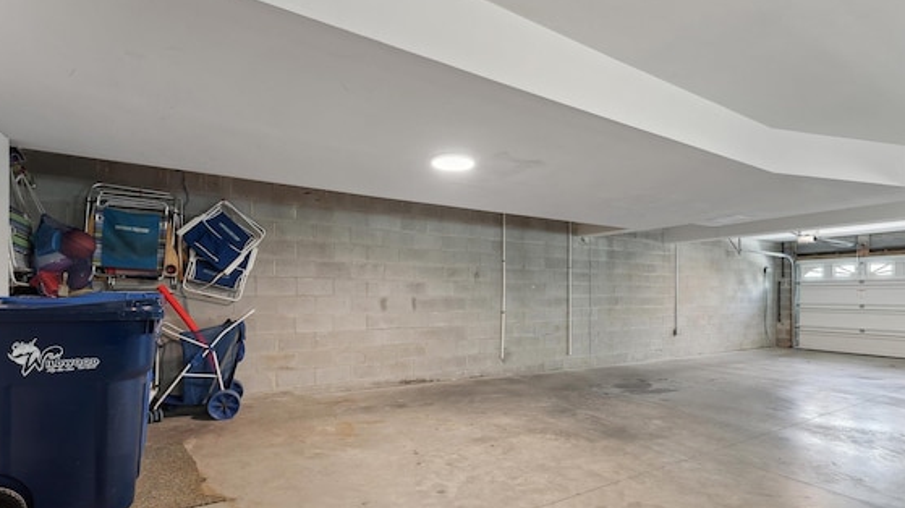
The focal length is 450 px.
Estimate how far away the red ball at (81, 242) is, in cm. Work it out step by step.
Endpoints: (61, 244), (96, 244)
Real size ≈ 24.8 cm
Apparent size = 96 − 61 = 35 px
Distance = focal length × real size ÷ apparent size = 450 × 24.8 ÷ 35 = 318.9 cm
